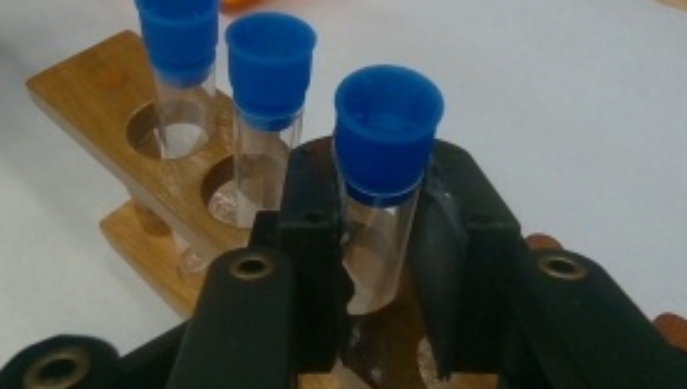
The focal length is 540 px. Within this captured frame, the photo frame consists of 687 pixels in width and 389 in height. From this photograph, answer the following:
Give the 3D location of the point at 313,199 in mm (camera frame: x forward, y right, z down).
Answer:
(79, -4, 1)

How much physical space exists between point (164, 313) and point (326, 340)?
13.1 cm

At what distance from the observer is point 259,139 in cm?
8.9

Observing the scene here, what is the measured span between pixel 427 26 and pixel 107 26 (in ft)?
0.61

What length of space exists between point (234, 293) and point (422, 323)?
3.4 centimetres

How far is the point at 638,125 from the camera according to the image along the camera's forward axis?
26.4 centimetres

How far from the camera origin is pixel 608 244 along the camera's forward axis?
22.1 centimetres

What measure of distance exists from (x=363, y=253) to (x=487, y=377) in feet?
0.08

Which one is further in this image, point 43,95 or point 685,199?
point 685,199

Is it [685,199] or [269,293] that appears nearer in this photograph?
[269,293]

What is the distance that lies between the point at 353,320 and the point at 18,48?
0.29 metres

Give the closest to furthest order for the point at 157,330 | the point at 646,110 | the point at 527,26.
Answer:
the point at 157,330 < the point at 646,110 < the point at 527,26

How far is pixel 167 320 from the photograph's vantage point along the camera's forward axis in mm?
195

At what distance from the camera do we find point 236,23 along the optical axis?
95 millimetres

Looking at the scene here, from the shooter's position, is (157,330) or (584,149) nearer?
(157,330)

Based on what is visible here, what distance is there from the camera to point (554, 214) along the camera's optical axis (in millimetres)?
229

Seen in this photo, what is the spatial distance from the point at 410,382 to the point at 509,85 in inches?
9.01

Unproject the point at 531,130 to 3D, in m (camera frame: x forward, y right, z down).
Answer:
(0.259, 0.090, -0.031)

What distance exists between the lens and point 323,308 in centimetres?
7.9

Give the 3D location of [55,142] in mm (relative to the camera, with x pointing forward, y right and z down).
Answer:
(244, -134, -24)

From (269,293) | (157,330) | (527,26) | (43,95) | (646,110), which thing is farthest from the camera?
(527,26)

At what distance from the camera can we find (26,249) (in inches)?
8.28

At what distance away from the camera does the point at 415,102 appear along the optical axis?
0.07 meters
